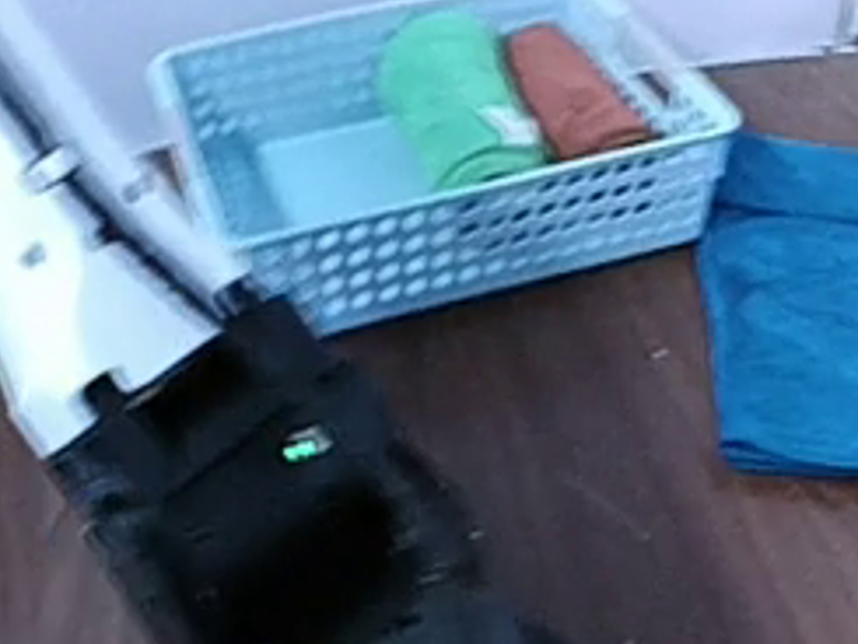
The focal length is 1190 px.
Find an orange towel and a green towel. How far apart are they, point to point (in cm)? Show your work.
Orange towel: pixel (583, 110), depth ≈ 65.5 cm
Green towel: pixel (443, 82), depth ≈ 67.4 cm
Offset in the image plane ≈ 8.2 cm
Depth offset = 67.4 - 65.5 = 1.9 cm
Straight-line distance = sqrt(offset in the image plane^2 + depth offset^2) = sqrt(8.2^2 + 1.9^2) = 8.4 cm
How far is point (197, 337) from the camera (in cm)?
29.2
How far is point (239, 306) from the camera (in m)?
0.299
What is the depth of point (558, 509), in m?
0.545
